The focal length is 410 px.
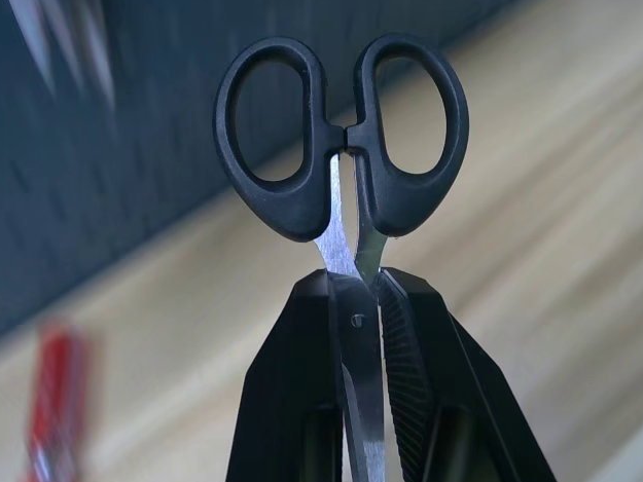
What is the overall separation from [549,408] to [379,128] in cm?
15.3

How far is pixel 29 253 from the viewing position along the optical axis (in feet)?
0.722

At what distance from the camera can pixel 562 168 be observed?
234 millimetres

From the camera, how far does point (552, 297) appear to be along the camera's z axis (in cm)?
19.7

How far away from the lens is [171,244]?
0.257 metres

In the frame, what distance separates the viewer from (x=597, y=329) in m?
0.186

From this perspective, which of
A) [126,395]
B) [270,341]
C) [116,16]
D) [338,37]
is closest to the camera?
[270,341]

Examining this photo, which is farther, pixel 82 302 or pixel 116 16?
pixel 82 302

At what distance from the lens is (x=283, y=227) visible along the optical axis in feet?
0.293

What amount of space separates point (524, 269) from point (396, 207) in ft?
0.486

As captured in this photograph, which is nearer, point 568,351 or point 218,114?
point 218,114

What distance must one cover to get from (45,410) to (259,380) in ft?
0.664

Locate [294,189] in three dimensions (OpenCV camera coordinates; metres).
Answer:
(-0.006, -0.011, 0.089)

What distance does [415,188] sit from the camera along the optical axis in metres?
0.091

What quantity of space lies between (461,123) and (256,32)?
153 millimetres

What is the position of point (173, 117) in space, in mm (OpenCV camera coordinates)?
(-78, -65, 213)

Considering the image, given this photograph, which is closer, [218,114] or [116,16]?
[218,114]

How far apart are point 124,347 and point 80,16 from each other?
0.538 feet

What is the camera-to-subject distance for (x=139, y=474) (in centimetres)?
19.0

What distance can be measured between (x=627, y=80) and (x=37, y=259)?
1.227ft

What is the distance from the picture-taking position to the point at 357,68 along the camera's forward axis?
9.4cm

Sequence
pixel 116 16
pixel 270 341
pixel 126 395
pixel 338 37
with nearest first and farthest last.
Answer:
1. pixel 270 341
2. pixel 116 16
3. pixel 126 395
4. pixel 338 37

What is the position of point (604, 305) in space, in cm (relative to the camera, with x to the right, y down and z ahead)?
(13.5, 3.1, 19.1)
